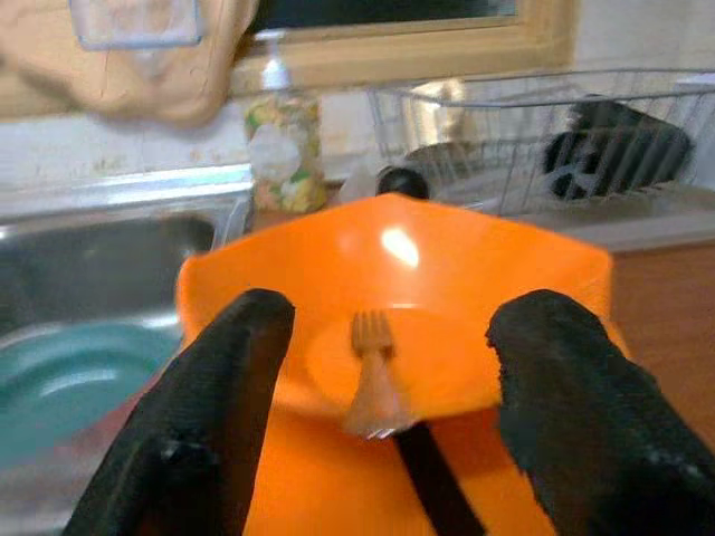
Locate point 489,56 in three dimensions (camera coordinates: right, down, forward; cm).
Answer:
(17.9, -28.3, 60.4)

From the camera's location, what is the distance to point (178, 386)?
2.61 inches

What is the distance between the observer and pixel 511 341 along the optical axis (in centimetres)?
9.0

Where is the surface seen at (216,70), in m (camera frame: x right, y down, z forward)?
(-0.173, -0.239, 0.549)

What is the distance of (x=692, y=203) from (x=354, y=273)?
0.336 metres

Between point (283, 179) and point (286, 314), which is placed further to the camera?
point (283, 179)

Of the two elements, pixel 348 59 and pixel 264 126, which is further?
pixel 348 59

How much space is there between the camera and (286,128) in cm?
46.7

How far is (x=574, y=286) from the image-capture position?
0.215m

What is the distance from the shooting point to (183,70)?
1.768ft

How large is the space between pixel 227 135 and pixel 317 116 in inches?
6.61

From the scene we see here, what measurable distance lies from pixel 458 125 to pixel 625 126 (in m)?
0.159

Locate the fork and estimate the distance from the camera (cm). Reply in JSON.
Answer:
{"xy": [371, 370], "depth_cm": 23.0}

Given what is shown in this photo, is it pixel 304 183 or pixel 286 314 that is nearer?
pixel 286 314

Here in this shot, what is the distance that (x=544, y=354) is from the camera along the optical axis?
0.078 m

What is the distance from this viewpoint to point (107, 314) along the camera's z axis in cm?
54.7

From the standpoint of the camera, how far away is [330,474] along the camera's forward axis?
0.185 m

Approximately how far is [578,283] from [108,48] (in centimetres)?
52.9
